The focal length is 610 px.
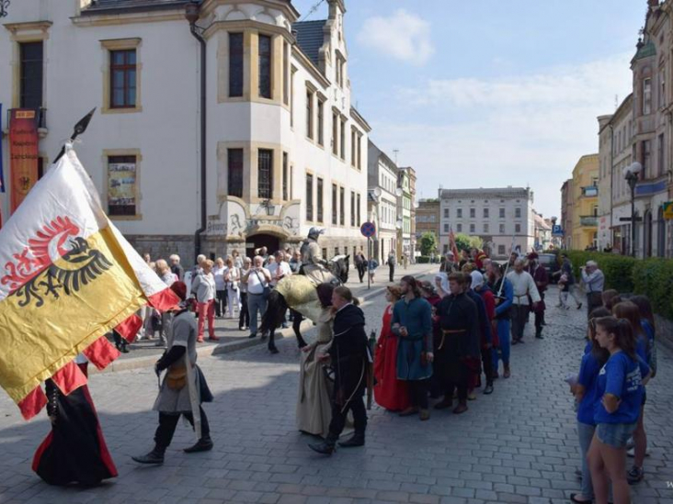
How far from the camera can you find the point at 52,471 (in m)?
5.34

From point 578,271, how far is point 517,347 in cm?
1744

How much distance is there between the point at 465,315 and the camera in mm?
7662

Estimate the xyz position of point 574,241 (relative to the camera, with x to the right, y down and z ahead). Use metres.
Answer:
(30.98, -1.32, 78.46)

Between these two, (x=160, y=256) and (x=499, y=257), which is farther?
(x=499, y=257)

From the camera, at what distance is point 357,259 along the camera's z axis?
30.1 meters

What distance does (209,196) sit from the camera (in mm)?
23304

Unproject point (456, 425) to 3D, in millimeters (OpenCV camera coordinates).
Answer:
(1419, 2055, 7137)

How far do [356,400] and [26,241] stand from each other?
134 inches

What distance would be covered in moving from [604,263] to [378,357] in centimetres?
1406

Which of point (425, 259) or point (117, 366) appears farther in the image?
point (425, 259)

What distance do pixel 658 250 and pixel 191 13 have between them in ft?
88.9

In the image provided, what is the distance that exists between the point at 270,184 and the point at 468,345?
16.6 m

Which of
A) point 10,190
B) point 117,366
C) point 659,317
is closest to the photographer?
point 117,366

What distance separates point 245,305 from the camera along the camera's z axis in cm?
1429

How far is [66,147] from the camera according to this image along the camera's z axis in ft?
17.8

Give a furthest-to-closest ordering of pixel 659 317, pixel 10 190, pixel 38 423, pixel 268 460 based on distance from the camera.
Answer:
pixel 10 190, pixel 659 317, pixel 38 423, pixel 268 460

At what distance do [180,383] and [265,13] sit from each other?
19442 millimetres

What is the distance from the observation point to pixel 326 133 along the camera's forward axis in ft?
105

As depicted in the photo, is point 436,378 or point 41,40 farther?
point 41,40

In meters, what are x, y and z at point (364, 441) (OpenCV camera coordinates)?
(0.30, 2.03, 6.47)

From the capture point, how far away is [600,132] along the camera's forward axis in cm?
5856

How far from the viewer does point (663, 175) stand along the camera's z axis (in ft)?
104
